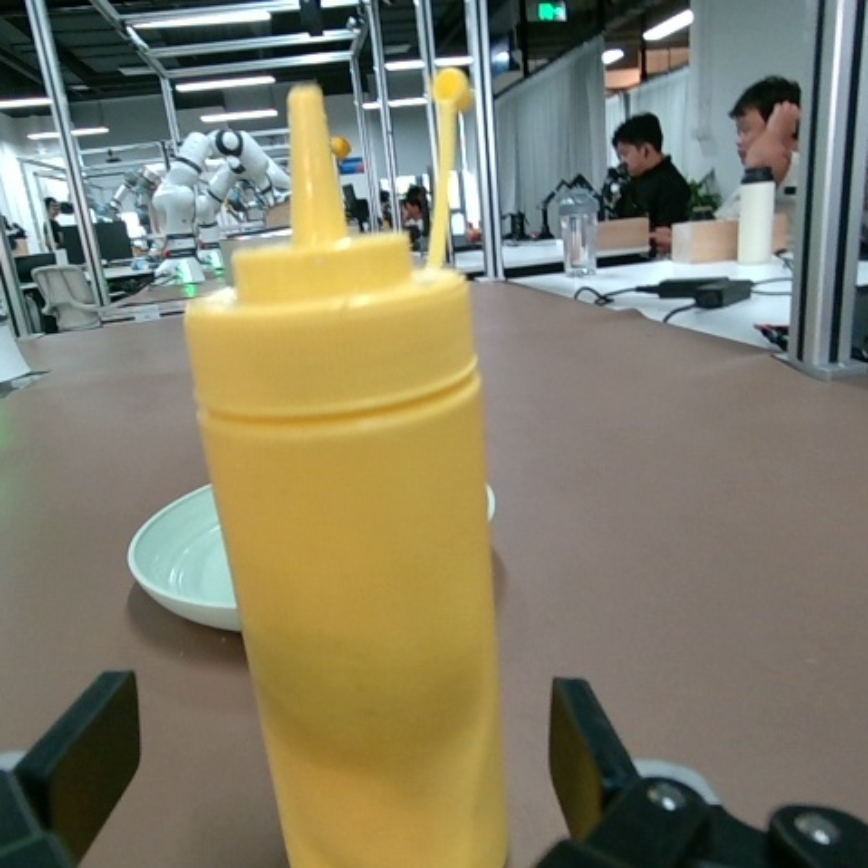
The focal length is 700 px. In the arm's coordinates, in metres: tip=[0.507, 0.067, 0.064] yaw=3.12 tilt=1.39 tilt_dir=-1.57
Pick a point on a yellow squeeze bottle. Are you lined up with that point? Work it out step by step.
Yellow squeeze bottle: pixel (339, 388)
Where the gripper would land if lowered vertically: (351, 693)
Gap right in the image ≈ 0.010 m
Gap up in the image ≈ -0.015 m (as if seen from straight overhead; perspective puts the point's pixel above the landing spot)
Image right, in the arm's axes = (cos(yaw), sin(yaw)) = (cos(3.12), sin(3.12)) = (-1.000, 0.022)
Image up, in the arm's axes = (-sin(yaw), cos(yaw)) = (-0.022, -1.000)
Move = gap right × image right + gap up × image up = 0.010 × (-1.000, 0.022) + (-0.015) × (-0.022, -1.000) = (-0.010, 0.015) m
Goal = tip + move = (0.507, 0.067) + (-0.010, 0.015) = (0.497, 0.082) m
Distance to move = √((-0.010)² + 0.015²) = 0.018 m
Lined up (within 0.02 m)? 0.018 < 0.02, so yes
